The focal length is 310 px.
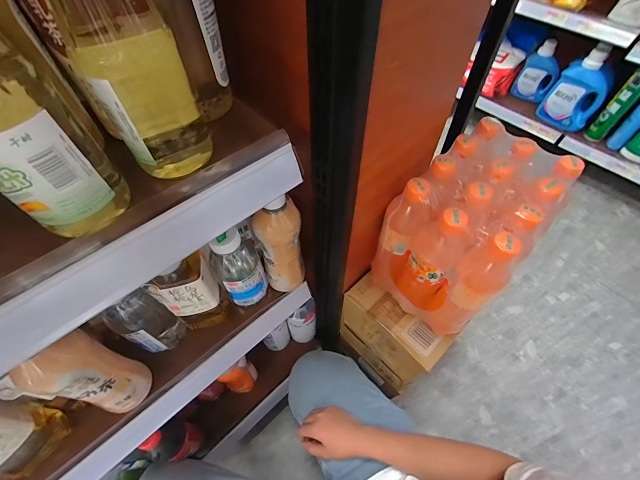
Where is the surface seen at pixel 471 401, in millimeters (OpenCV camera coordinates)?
(424, 450, 857)

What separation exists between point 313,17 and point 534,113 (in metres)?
1.514

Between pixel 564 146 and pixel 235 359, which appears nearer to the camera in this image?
pixel 235 359

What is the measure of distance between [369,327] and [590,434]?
0.760 meters

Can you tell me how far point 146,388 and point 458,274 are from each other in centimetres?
45.5

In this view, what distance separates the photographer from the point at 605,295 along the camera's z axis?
1023 mm

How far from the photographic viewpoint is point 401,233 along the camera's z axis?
0.427 metres

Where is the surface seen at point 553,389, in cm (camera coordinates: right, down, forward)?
(66.1, 42.4, 86.9)

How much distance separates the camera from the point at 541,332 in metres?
0.969

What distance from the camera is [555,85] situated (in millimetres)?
1267

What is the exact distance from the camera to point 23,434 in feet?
1.158

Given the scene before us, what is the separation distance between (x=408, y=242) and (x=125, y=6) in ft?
1.204

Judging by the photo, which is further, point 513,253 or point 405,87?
point 405,87

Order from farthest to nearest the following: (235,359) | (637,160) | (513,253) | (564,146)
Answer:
1. (564,146)
2. (637,160)
3. (235,359)
4. (513,253)

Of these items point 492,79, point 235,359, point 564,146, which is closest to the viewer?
point 235,359

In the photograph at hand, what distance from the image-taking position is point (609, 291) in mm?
1024

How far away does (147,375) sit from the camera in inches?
17.30

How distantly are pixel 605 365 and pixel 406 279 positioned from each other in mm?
863

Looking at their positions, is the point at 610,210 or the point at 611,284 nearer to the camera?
the point at 611,284

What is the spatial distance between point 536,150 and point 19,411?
729mm

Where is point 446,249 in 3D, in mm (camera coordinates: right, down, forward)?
(157, 11, 380)

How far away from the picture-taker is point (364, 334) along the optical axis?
1.997 ft

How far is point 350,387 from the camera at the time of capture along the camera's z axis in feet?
2.023
